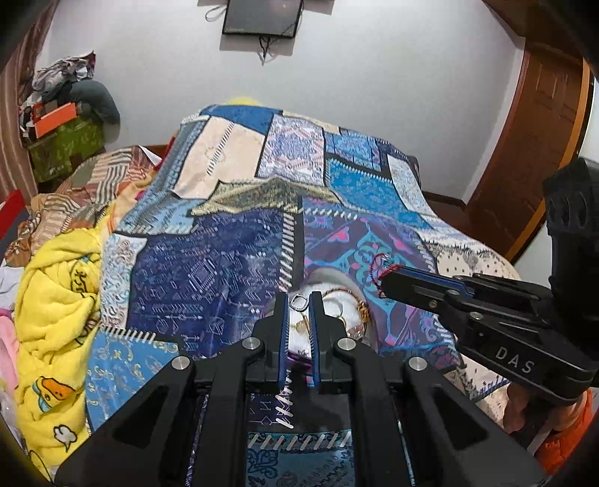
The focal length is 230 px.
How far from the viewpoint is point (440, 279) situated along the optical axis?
0.400ft

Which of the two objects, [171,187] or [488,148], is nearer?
[171,187]

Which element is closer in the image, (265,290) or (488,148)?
(265,290)

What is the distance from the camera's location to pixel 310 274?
0.247m

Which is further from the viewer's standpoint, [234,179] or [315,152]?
[315,152]

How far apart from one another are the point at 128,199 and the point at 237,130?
0.332 meters

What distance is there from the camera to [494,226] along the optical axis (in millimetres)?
1475

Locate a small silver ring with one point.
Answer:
(298, 301)

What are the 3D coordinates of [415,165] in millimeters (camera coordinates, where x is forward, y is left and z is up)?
(1443, -824, 550)

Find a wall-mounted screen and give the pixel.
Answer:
[261, 16]

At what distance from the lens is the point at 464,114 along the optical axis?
1.280 m

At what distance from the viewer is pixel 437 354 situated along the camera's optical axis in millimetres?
205

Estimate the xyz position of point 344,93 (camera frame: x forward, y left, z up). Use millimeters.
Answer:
(1193, -272, 918)

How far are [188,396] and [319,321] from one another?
0.060 meters

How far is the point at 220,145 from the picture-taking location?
50.4 centimetres

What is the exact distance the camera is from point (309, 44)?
3.124 ft

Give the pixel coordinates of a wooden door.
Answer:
(539, 131)

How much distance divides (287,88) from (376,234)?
1.237 meters

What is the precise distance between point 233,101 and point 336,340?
1.437m

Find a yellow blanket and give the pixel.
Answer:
(56, 299)

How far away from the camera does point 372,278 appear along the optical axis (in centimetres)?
25.8
